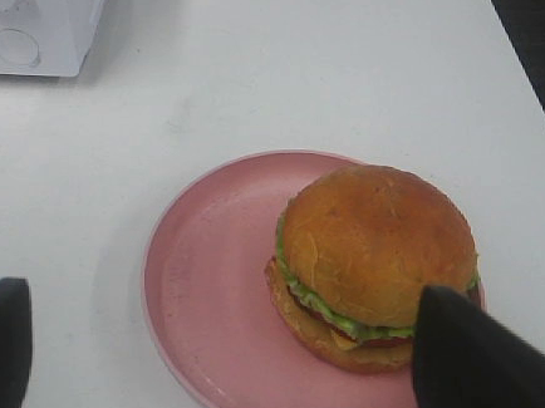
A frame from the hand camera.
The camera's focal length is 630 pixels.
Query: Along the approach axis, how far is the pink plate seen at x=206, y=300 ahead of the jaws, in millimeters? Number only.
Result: 234
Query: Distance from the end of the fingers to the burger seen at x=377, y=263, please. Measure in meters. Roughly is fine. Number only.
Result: 0.20
